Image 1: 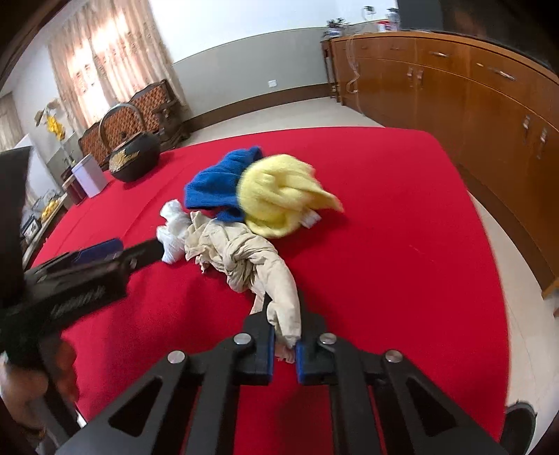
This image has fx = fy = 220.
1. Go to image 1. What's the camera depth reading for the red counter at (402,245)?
It's about 14.8cm away.
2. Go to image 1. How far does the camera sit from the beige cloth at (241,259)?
The beige cloth at (241,259) sits about 14.2cm away.
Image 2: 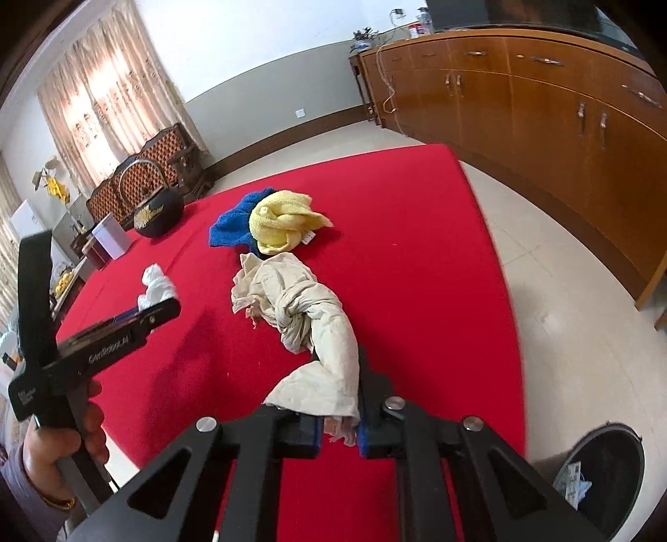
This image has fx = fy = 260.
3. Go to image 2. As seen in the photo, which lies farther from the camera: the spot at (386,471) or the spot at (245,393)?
My answer is the spot at (245,393).
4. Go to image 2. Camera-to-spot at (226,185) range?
The depth is 216.3cm.
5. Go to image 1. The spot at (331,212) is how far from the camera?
It's roughly 18.8cm from the lens.
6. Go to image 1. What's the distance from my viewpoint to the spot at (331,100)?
207.9cm from the camera.
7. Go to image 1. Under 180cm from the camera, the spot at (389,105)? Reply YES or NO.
YES
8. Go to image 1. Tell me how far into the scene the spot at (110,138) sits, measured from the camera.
That's 188.4cm.
